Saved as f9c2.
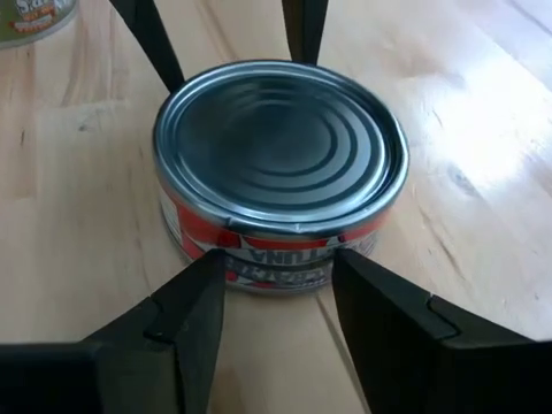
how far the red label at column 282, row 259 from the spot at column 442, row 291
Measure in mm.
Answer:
About 68mm.
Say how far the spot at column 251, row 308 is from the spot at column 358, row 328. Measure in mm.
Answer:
About 44mm.
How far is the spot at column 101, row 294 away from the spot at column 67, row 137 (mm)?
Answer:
About 76mm.
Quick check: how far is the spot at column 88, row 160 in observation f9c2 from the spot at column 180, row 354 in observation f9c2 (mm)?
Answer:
About 117mm.
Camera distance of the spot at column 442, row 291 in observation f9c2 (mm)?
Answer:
About 137mm.
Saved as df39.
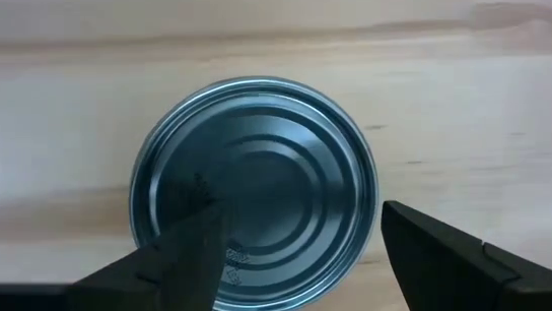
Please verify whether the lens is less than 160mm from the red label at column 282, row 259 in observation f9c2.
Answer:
Yes.
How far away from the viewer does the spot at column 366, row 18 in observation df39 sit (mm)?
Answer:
About 131mm.
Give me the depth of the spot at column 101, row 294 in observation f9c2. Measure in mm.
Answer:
About 119mm.
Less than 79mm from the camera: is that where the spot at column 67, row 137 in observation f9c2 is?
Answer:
No.
